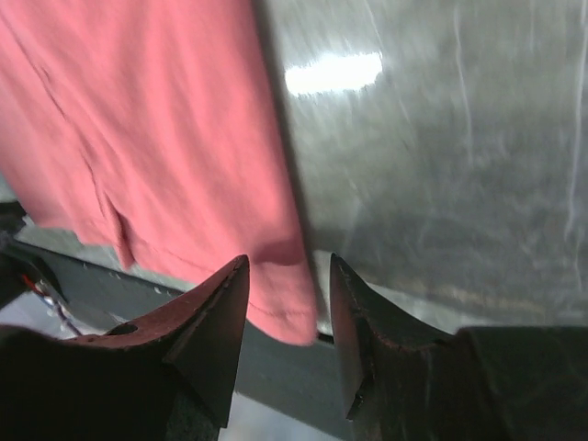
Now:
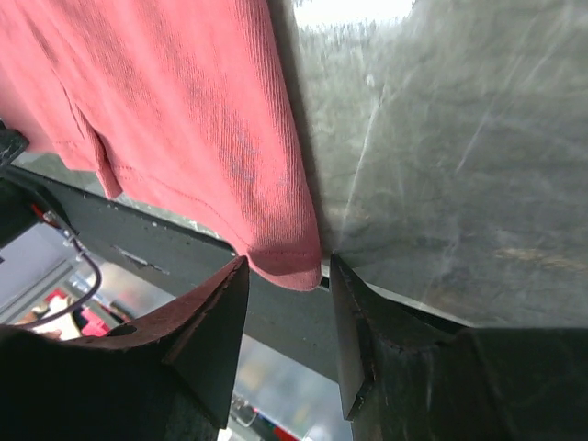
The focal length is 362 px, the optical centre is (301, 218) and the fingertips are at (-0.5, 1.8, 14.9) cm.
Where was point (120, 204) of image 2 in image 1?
[124, 273]
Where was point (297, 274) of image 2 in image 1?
[295, 329]
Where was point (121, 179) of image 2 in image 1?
[136, 253]
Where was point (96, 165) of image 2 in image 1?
[115, 241]
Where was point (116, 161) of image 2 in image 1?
[133, 237]
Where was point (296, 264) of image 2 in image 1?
[294, 320]
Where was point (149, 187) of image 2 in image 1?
[161, 259]
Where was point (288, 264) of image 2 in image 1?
[287, 319]
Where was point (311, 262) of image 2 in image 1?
[309, 318]
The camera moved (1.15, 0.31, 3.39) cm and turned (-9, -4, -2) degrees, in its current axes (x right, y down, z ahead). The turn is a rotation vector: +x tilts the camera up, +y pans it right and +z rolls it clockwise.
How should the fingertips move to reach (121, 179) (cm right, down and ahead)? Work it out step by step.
Match in image 1: (136, 253)
Lens distortion: small
Corrected for the turn = (136, 253) rotated by (9, 4, 2) degrees = (166, 191)
Parallax in x = 166 - 121 = 45 px
Pixels from centre = 166 - 301 = -135 px
Depth = (focal length * move right - pixels from centre * move ahead) / parallax = (362 * 1.15 - (-135) * 3.39) / 45 = (416.3 - (-457.65)) / 45 = 873.95 / 45 = 19.4 cm
Right of the camera = (x - centre x) * depth / focal length = (121 - 301) * 19.4 / 362 = -9.6 cm
Down from the camera = (y - centre y) * depth / focal length = (179 - 218) * 19.4 / 362 = -2.1 cm
From the fingertips = (right, down, depth) - fingertips = (-9.6, -2.1, 19.4) - (-0.5, 1.8, 14.9) = (-9.1, -3.9, 4.5) cm
Between the fingers? no
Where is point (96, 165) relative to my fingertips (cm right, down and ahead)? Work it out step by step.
Match in image 1: (115, 241)
Lens distortion: small
Corrected for the turn = (115, 241) rotated by (9, 4, 2) degrees = (146, 178)
Parallax in x = 146 - 96 = 50 px
Pixels from centre = 146 - 301 = -155 px
Depth = (focal length * move right - pixels from centre * move ahead) / parallax = (362 * 1.15 - (-155) * 3.39) / 50 = (416.3 - (-525.45)) / 50 = 941.75 / 50 = 18.8 cm
Right of the camera = (x - centre x) * depth / focal length = (96 - 301) * 18.8 / 362 = -10.6 cm
Down from the camera = (y - centre y) * depth / focal length = (165 - 218) * 18.8 / 362 = -2.8 cm
From the fingertips = (right, down, depth) - fingertips = (-10.6, -2.8, 18.8) - (-0.5, 1.8, 14.9) = (-10.1, -4.6, 3.9) cm
Between the fingers? no
